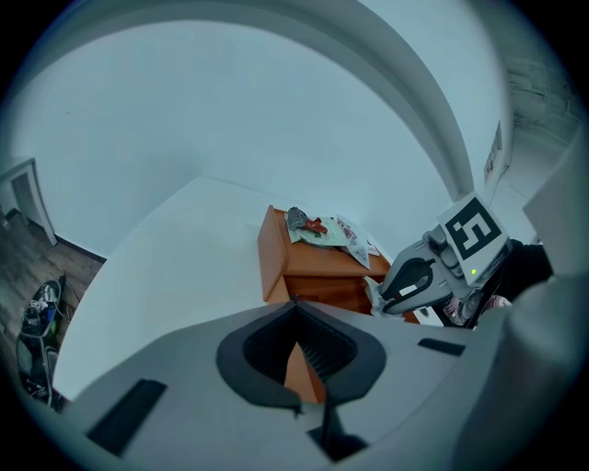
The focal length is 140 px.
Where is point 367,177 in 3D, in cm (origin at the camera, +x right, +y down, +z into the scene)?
(34.4, -27.5, 58.4)

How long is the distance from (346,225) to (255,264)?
0.185 meters

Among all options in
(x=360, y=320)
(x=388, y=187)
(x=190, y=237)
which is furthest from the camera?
(x=388, y=187)

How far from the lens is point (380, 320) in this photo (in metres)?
0.066

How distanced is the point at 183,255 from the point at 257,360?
0.660ft

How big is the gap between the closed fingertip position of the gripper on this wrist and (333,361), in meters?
0.055

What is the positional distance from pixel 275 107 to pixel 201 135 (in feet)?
0.878

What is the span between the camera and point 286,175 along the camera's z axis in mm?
511

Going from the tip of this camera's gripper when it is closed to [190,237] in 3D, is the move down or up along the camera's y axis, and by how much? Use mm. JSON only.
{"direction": "up", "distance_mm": 49}

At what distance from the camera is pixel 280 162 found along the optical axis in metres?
0.478

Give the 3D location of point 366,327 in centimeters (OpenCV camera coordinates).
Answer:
(3.8, 4.9, 6.1)

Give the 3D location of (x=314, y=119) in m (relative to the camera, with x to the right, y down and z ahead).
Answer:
(0.069, -0.415, 0.407)

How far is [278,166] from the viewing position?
1.587 feet

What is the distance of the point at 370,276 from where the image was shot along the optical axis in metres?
0.230

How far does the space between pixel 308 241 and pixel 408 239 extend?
1.221 meters

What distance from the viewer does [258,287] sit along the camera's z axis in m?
0.200

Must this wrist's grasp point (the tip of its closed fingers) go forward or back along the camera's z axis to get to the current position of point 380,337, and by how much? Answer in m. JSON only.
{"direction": "back", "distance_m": 0.060}

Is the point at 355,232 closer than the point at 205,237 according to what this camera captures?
No

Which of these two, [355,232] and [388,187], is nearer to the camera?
[355,232]

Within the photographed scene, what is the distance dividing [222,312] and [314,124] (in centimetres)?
58.6

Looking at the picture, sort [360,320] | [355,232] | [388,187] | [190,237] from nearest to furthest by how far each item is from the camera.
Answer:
[360,320] < [190,237] < [355,232] < [388,187]

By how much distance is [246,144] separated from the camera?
415 mm

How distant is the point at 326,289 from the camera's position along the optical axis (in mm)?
229

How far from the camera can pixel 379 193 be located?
0.652 meters

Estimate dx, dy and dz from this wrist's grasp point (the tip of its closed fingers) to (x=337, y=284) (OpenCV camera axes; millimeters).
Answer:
(69, 37, 128)

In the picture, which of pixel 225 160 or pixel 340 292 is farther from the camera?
pixel 225 160
